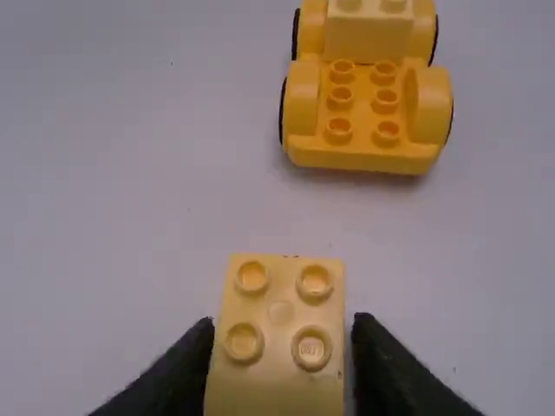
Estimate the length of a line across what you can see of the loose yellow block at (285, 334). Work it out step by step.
True size ~ 3.0 cm
Opposite edges: (215, 334), (345, 334)
Size in pixels = 345 - 215 = 130 px
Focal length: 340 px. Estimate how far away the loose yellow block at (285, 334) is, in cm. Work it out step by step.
Depth = focal length * true size / size in pixels = 340 * 3.0 / 130 = 7.8 cm
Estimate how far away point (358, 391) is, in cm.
9.1
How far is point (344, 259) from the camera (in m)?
0.12
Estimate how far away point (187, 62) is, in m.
0.17
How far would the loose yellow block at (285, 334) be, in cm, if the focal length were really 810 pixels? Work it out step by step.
Depth = focal length * true size / size in pixels = 810 * 3.0 / 130 = 18.7 cm
